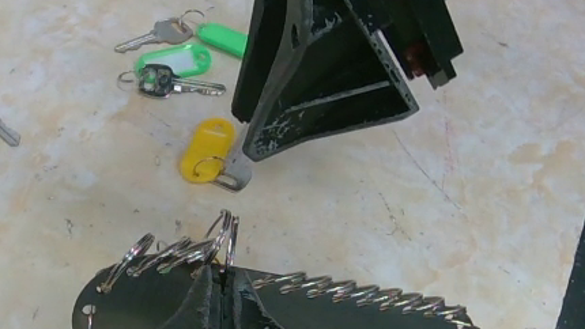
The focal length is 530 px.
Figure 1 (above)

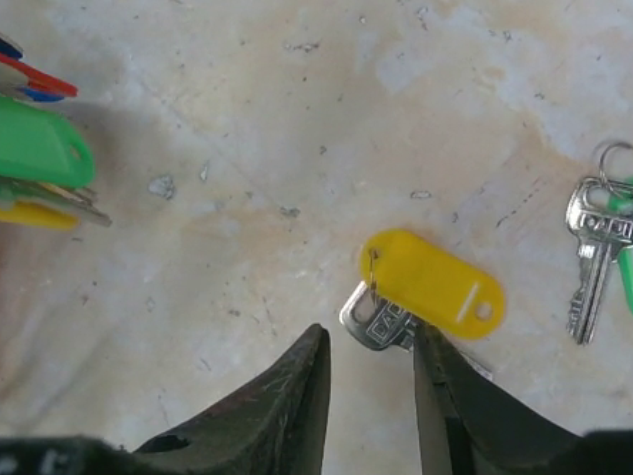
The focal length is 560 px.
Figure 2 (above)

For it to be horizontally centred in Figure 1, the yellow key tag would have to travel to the right.
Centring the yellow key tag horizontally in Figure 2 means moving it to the left.
